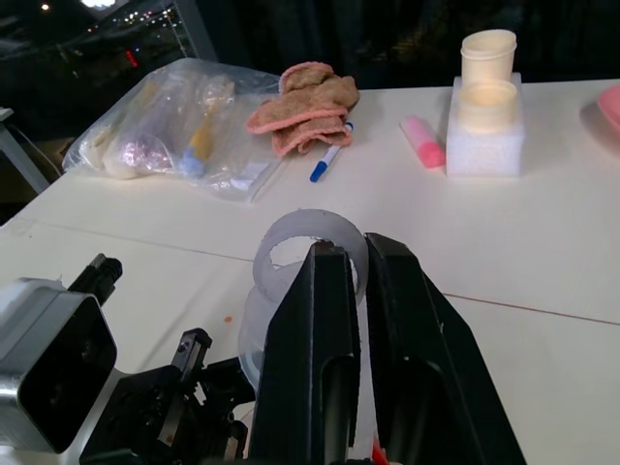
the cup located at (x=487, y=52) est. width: 51 millimeters.
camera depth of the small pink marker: 454 millimeters.
